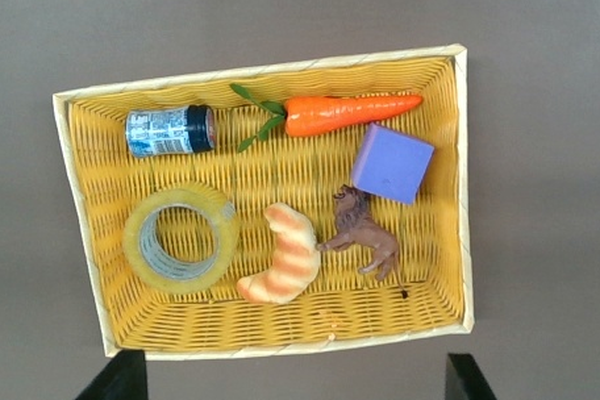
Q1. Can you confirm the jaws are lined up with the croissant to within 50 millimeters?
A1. no

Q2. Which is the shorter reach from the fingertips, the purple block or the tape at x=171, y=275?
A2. purple block

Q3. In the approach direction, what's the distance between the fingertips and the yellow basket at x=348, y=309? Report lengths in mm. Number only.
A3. 379

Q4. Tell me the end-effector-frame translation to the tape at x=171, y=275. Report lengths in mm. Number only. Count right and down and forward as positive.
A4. -156, 83, 361

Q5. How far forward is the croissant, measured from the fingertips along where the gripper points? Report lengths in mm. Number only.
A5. 366

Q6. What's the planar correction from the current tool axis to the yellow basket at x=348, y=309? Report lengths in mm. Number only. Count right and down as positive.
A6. 29, 127

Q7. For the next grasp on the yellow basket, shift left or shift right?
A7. right

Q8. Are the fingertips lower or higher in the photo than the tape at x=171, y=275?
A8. lower

